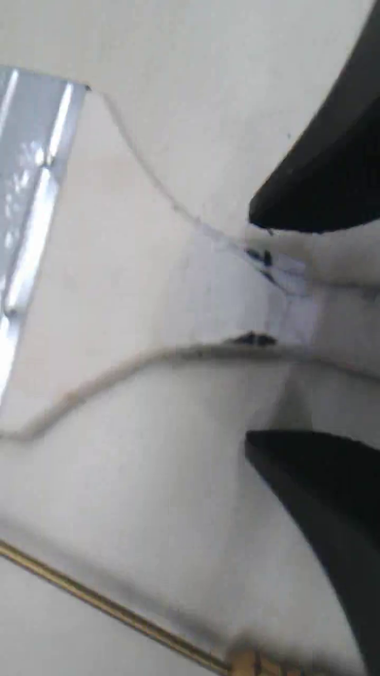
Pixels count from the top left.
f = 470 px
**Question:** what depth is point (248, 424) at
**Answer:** Relative to the camera, point (248, 424) sits at a depth of 4.8 inches.

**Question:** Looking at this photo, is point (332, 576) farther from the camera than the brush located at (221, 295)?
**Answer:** no

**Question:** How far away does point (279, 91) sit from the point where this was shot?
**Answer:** Seen from the camera, point (279, 91) lies at a depth of 5.4 inches.

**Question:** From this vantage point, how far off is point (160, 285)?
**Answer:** From the viewpoint of this photo, point (160, 285) is 5.0 inches away.

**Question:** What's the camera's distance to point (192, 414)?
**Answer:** The z-distance from the camera to point (192, 414) is 4.8 inches.

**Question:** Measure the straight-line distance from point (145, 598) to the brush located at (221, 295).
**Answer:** distance from point (145, 598) to the brush located at (221, 295) is roughly 3.1 inches

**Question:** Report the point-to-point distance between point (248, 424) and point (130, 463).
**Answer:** Taking depth into account, point (248, 424) and point (130, 463) are 1.3 inches apart.

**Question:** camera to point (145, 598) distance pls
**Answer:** The range from the camera to point (145, 598) is 4.6 inches.

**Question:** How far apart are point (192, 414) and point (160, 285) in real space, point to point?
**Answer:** Measured in 3D, the distance from point (192, 414) to point (160, 285) is 1.4 inches.

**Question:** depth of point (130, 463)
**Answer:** Relative to the camera, point (130, 463) sits at a depth of 4.8 inches.

